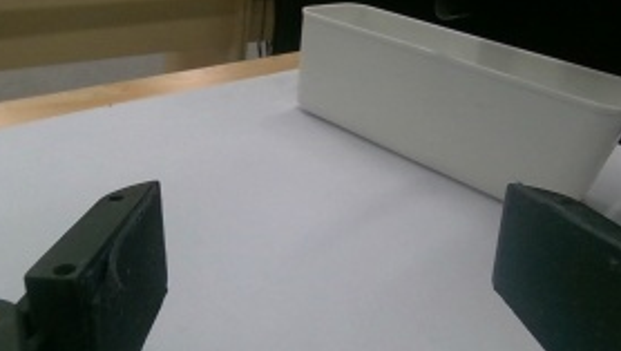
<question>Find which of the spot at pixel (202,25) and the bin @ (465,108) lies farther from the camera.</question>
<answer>the spot at pixel (202,25)</answer>
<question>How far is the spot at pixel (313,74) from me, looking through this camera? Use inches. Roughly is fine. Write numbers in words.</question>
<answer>eighteen inches</answer>
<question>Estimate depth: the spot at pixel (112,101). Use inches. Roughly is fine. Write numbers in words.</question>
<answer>nineteen inches</answer>
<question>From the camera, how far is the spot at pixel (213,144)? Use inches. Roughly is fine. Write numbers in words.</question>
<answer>sixteen inches</answer>
